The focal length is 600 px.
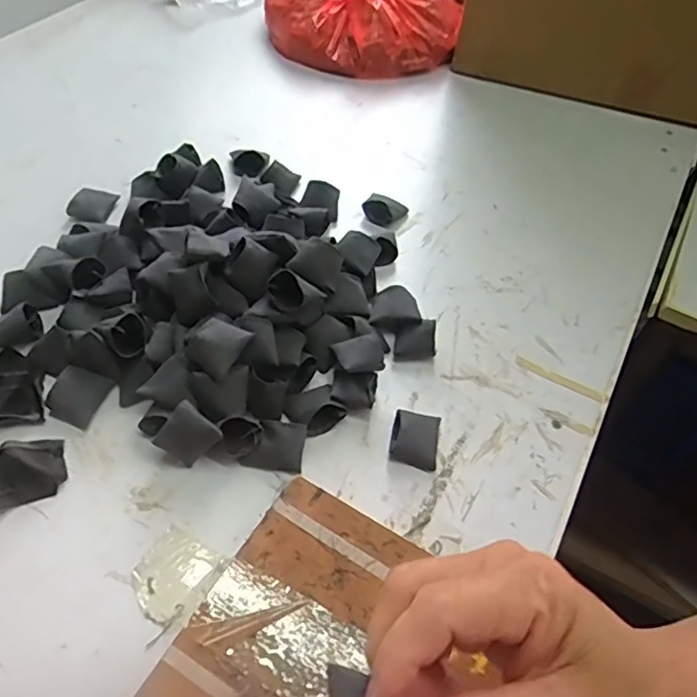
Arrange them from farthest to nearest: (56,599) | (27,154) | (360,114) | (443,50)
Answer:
1. (443,50)
2. (360,114)
3. (27,154)
4. (56,599)

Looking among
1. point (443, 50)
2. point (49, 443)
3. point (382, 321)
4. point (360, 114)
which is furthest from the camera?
point (443, 50)

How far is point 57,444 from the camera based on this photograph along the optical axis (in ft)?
1.414

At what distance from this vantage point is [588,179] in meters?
0.716

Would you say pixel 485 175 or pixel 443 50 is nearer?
pixel 485 175

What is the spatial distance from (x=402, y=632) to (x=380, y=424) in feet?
0.912

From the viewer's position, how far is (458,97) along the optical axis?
2.530ft

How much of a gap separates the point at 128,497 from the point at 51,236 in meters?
0.283

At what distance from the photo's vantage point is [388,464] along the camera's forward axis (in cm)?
44.8

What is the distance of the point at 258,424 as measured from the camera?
0.436 metres

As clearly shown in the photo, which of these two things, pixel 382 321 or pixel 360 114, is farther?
pixel 360 114

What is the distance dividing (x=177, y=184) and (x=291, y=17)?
35.6cm

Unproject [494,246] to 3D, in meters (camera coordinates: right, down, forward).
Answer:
(0.150, -0.105, 0.613)

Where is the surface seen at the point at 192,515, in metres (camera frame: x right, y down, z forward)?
(-0.108, 0.115, 0.413)

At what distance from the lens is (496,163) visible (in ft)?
2.236

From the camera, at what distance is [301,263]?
48.1 cm

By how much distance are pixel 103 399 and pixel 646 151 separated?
0.670 m

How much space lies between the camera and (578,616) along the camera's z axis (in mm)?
195

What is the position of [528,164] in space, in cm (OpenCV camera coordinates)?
(20.7, -21.2, 68.8)

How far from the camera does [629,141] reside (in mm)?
731

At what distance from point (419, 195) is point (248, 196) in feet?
0.631

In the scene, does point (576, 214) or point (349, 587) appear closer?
point (349, 587)

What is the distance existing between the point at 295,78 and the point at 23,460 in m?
0.599
